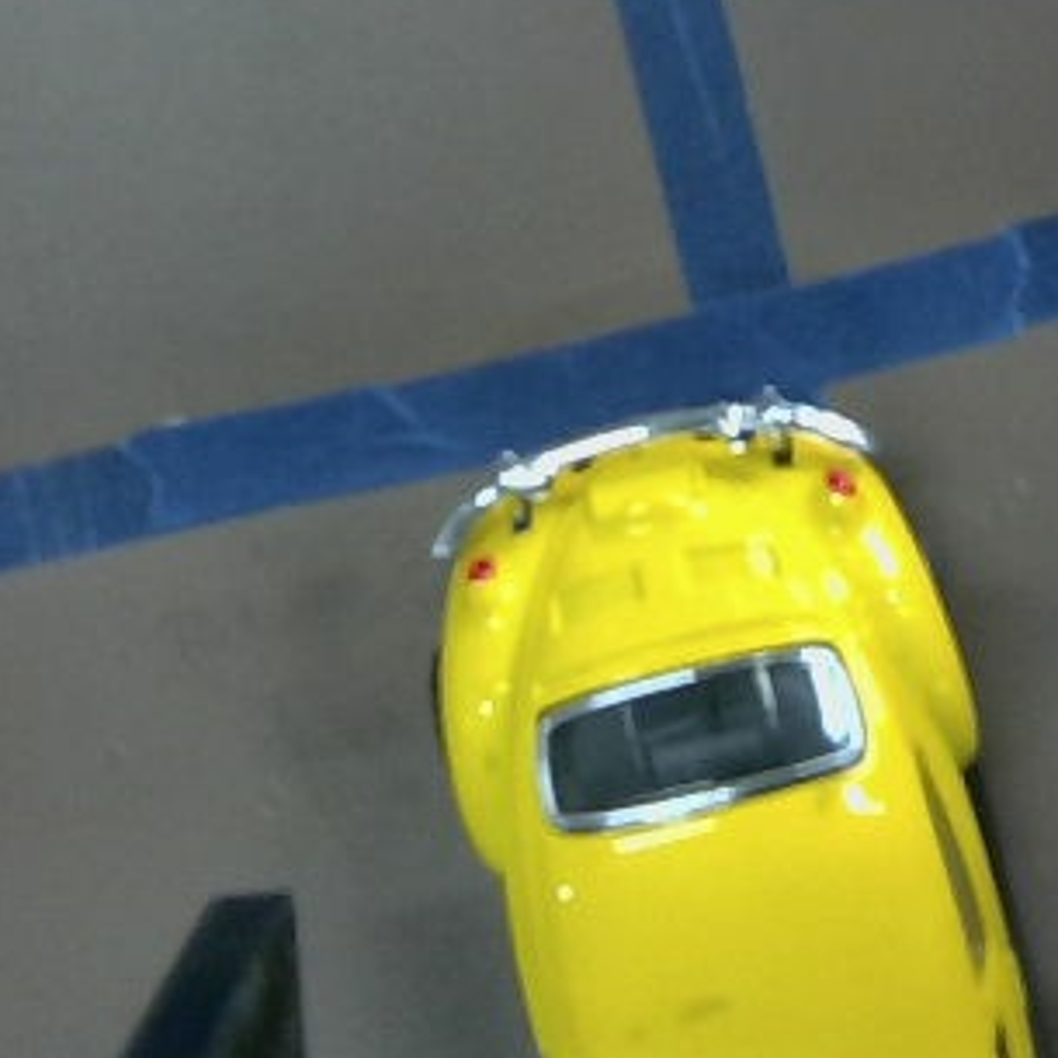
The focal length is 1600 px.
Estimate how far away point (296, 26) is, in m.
0.16
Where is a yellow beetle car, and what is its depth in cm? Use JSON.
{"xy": [709, 705], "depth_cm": 13.0}
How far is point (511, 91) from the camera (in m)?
0.16
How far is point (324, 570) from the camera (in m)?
0.16
